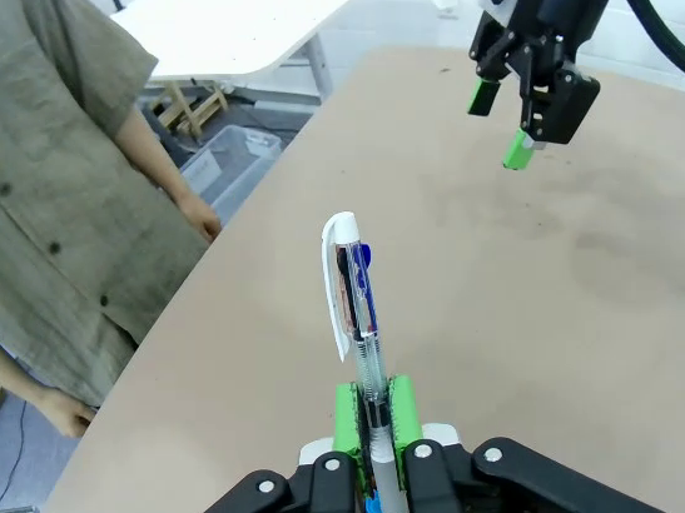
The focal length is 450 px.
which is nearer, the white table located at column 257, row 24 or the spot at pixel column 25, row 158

the spot at pixel column 25, row 158

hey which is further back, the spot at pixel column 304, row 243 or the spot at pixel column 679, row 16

the spot at pixel column 679, row 16

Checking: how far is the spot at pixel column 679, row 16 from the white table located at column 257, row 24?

1.135 m

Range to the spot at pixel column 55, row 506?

0.300 m

